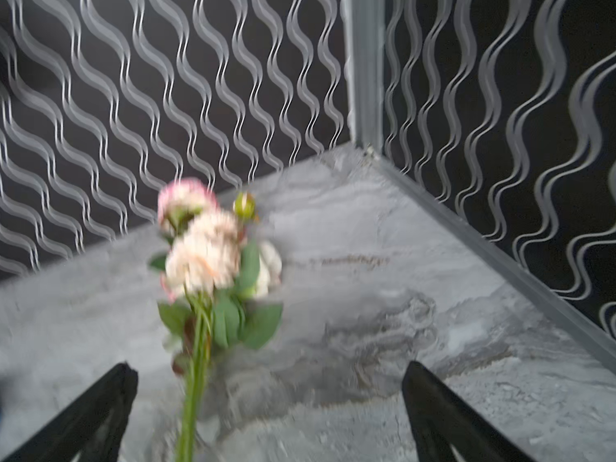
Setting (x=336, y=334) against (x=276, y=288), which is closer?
(x=336, y=334)

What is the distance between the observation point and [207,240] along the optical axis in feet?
0.835

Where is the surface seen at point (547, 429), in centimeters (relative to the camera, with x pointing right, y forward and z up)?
(15.3, 20.6, -12.1)

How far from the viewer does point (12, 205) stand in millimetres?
361

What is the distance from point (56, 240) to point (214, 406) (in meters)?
0.410

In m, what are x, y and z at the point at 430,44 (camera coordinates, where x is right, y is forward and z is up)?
(0.133, 0.323, 0.195)

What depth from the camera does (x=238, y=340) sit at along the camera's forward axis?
0.265 m

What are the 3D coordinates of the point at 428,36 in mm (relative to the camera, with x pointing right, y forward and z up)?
(131, 320, 202)

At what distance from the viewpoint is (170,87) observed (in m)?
0.380

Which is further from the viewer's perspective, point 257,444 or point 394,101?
point 394,101

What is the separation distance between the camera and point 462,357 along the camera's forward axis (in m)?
0.240

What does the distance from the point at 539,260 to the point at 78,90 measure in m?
0.583

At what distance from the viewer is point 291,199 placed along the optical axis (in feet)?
1.352

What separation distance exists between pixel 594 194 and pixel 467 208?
0.125 metres

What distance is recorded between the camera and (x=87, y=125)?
358 mm

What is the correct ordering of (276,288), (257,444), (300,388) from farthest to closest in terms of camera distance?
(276,288) > (300,388) > (257,444)

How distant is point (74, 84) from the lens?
1.087ft

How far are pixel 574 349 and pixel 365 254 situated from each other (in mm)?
167

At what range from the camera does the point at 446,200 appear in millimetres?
393

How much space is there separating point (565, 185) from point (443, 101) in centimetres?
14.3

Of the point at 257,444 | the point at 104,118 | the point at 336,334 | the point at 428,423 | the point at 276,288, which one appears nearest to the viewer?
the point at 428,423

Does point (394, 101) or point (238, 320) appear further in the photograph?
point (394, 101)

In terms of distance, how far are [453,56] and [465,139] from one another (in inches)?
3.21
